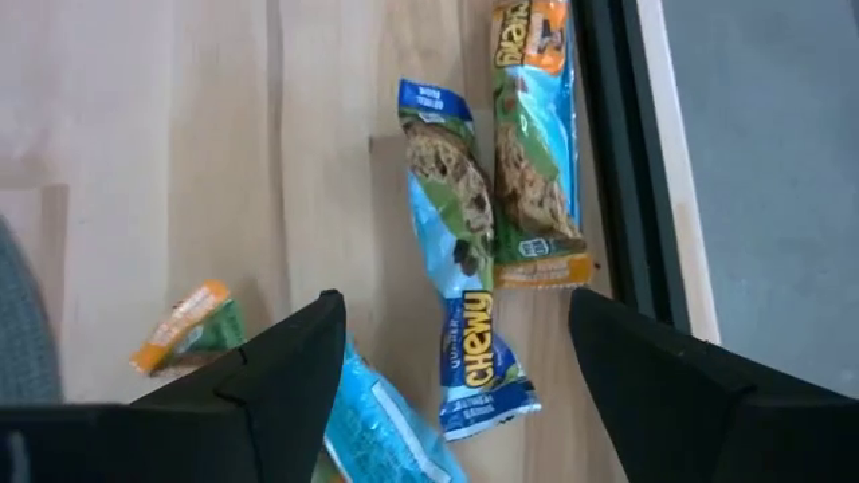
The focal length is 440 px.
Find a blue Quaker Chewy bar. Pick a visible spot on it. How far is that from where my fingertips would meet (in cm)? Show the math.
Where the fingertips would meet: pixel (469, 311), depth: about 10.9 cm
Blue Quaker Chewy bar: pixel (487, 388), depth: about 15.5 cm
Ahead = object depth - fingertip depth = 15.5 - 10.9 = 4.6 cm
Right of the fingertips: about 1.1 cm
Down from the fingertips: about 3.5 cm
Straight-line distance = sqrt(ahead^2 + right^2 + down^2) = sqrt(4.6^2 + 1.1^2 + 3.5^2) = 5.9 cm
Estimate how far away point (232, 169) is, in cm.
18.9
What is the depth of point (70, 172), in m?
0.189
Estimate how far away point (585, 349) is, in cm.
9.9
